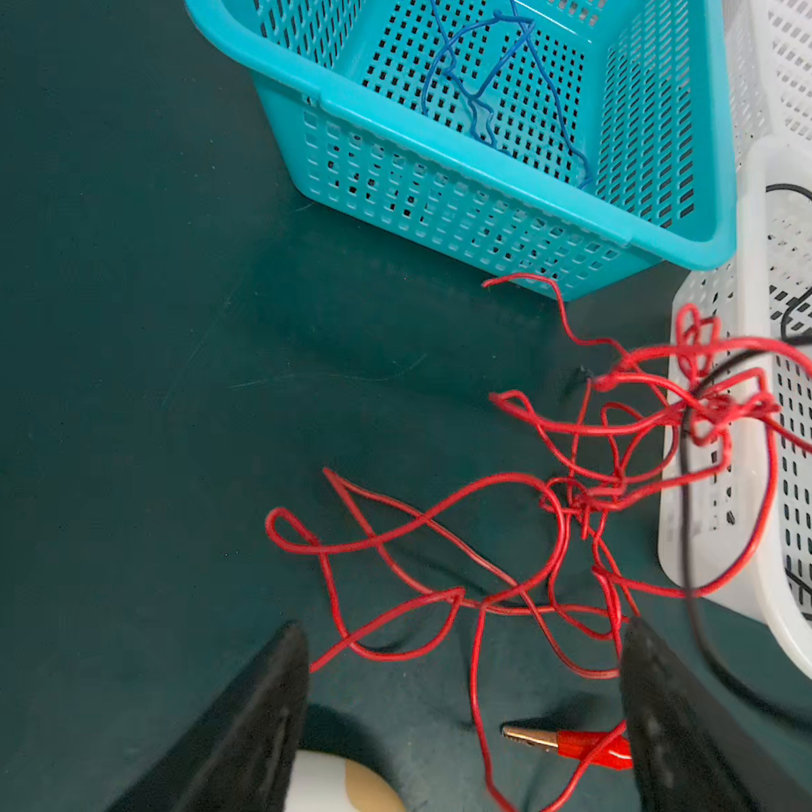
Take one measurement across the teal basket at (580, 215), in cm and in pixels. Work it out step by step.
Real size ≈ 24.0 cm
Edge pixels: (281, 149), (732, 149)
Size in pixels = 732 − 281 = 451 px
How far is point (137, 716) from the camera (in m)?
0.175
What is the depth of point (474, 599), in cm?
22.9
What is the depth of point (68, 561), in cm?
18.4
